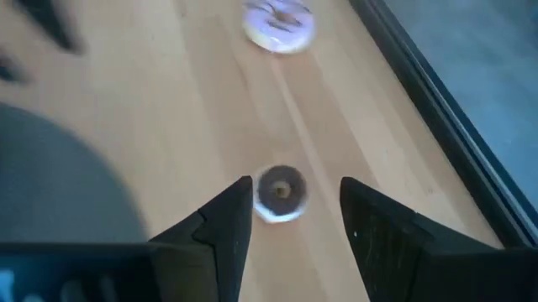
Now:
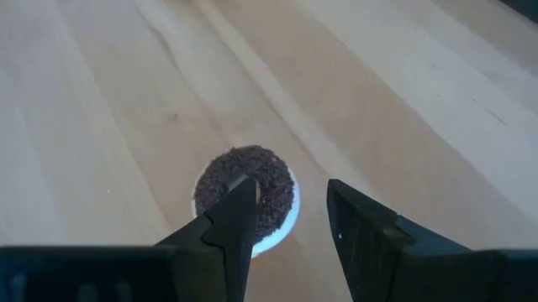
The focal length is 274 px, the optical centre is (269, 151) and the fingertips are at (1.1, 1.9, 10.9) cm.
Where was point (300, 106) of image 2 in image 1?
[314, 145]
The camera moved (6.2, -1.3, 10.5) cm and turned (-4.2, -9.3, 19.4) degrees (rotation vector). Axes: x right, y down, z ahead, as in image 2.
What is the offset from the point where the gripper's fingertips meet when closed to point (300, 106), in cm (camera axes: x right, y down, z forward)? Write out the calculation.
Match in image 1: (314, 145)
Lens distortion: small
Without the rotation = (314, 145) rotated by (4.2, 9.3, -19.4) degrees = (353, 102)
Shift in x = 353 − 300 = 53 px
Pixels from centre = 353 − 269 = 84 px
Depth = (focal length × move right − pixels from centre × move ahead) / shift = (274 × 6.2 − 84 × 10.5) / 53 = (1698.8 − 882) / 53 = 816.8 / 53 = 15.4 cm
Right of the camera = (x − centre x) × depth / focal length = (300 − 269) × 15.4 / 274 = 1.7 cm
Down from the camera = (y − centre y) × depth / focal length = (106 − 151) × 15.4 / 274 = -2.5 cm
Offset = (right, down, depth) − fingertips = (1.7, -2.5, 15.4) − (1.1, 1.9, 10.9) = (0.6, -4.4, 4.5) cm
Between the fingers? no
